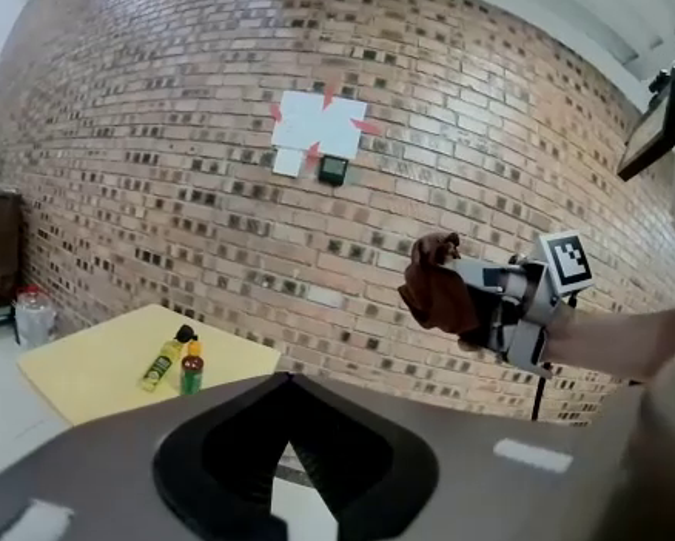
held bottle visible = no
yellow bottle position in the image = <161, 367>
